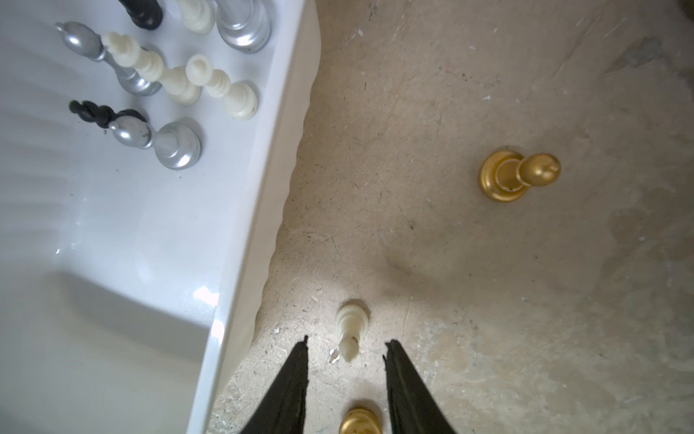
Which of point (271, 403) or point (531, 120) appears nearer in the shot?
point (271, 403)

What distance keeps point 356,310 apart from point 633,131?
17.3 cm

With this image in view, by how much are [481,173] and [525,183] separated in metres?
0.026

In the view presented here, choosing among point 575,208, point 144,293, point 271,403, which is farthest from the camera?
point 144,293

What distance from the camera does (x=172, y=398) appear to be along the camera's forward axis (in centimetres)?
13.1

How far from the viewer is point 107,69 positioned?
150 mm

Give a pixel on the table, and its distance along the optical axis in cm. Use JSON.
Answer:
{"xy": [487, 301], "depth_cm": 13.9}

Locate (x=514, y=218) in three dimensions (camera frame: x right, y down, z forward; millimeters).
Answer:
(94, 1, 135)

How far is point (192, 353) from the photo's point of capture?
0.497 feet

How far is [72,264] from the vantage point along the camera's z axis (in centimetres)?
15.8

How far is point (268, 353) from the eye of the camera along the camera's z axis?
152mm

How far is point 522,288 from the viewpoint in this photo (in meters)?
0.137

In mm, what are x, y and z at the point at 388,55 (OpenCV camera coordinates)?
(24, -85, 137)

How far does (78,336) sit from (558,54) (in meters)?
0.318

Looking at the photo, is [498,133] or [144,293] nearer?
[498,133]

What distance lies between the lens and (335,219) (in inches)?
5.69

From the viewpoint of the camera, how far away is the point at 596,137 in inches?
5.11
